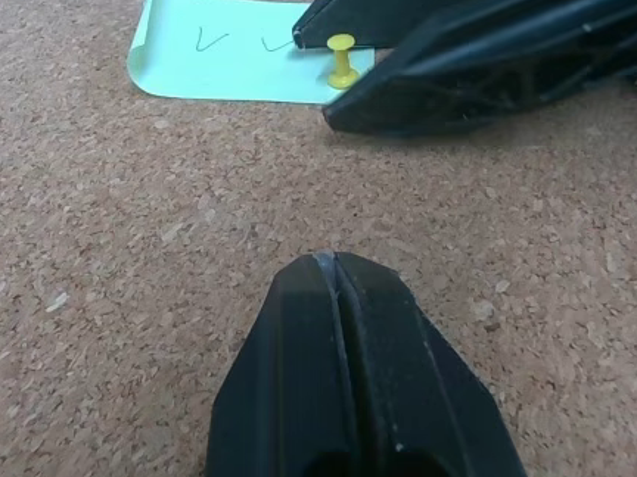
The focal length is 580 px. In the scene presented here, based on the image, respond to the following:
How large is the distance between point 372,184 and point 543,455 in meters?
0.062

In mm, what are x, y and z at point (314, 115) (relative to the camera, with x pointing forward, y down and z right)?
(142, -30, -1)

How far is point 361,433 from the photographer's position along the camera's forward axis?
6.3 centimetres

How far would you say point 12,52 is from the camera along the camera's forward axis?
6.33 inches

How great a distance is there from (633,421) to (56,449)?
0.089 meters

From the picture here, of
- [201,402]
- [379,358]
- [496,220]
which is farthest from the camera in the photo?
[496,220]

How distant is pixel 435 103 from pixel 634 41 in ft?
0.129

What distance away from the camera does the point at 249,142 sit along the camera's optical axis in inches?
5.34

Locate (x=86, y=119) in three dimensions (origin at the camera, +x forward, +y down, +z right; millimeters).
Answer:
(140, -29, -58)

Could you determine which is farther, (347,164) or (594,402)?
(347,164)

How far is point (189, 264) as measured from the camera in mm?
111

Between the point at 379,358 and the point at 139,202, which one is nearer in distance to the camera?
the point at 379,358

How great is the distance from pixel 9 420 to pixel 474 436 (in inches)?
2.81

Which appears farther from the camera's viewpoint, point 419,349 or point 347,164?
point 347,164

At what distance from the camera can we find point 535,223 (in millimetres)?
121

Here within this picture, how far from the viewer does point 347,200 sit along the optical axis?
12.3cm

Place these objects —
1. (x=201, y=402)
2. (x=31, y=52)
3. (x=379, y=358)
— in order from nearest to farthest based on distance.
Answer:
(x=379, y=358)
(x=201, y=402)
(x=31, y=52)

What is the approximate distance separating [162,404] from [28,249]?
0.150 feet

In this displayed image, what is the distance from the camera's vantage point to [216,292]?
0.107 m

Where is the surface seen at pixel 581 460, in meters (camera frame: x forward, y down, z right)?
(0.089, 0.033, 0.039)

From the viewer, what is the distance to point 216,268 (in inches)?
4.38

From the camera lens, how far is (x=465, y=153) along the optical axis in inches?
5.26

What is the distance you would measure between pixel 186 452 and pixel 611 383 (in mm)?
69
